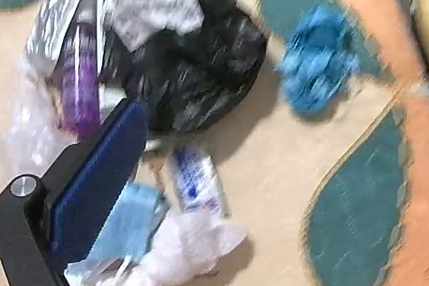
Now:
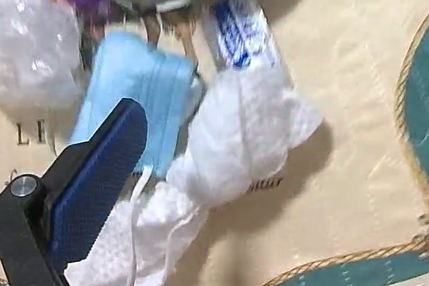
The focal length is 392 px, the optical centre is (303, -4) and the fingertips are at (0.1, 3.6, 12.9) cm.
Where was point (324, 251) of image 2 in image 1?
out of view
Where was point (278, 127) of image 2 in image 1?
[209, 244]
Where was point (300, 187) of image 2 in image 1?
[230, 279]
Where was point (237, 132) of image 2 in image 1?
[180, 247]
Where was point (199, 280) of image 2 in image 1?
out of view
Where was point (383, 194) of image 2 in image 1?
out of view
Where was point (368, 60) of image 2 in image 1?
[283, 197]
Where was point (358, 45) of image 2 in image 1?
[277, 186]
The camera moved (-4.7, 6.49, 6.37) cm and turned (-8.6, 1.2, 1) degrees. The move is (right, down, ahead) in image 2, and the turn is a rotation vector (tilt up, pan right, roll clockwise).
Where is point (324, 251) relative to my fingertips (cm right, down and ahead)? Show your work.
Same point in image 1: out of view, so can't triangulate
Depth by eye: about 14.3 cm
Right of the camera: about 0.9 cm
Down from the camera: about 11.1 cm
Offset = (right, down, depth) - fingertips = (0.9, 11.1, 14.3) - (0.1, 3.6, 12.9) = (0.8, 7.5, 1.4) cm
Would the fingertips close on that exact spot? no
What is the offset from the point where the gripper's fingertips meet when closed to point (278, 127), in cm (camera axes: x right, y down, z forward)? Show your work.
Same point in image 1: (209, 244)
Lens distortion: too large to triangulate
Depth by eye: about 14.3 cm
Right of the camera: about -0.9 cm
Down from the camera: about 5.0 cm
Offset = (right, down, depth) - fingertips = (-0.9, 5.0, 14.3) - (0.1, 3.6, 12.9) = (-1.0, 1.4, 1.4) cm
Would the fingertips close on that exact spot? maybe
